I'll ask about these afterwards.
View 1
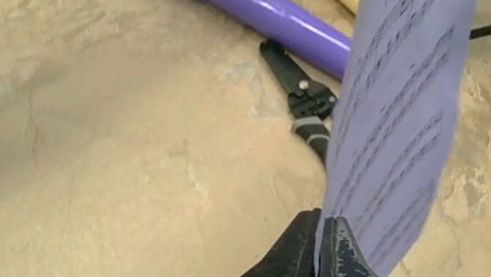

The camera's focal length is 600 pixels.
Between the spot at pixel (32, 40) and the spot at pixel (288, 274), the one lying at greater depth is the spot at pixel (32, 40).
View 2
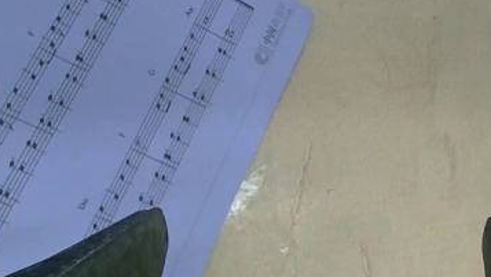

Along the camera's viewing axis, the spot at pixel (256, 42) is 0.30 metres out.
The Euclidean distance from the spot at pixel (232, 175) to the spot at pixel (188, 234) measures 0.03 metres.
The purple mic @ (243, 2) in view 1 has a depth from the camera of 0.46 metres.
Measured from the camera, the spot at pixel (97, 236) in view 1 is 0.36 metres away.
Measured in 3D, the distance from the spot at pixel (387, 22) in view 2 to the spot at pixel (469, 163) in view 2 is 0.09 metres.
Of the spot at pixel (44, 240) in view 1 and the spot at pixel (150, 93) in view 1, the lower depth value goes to the spot at pixel (44, 240) in view 1.
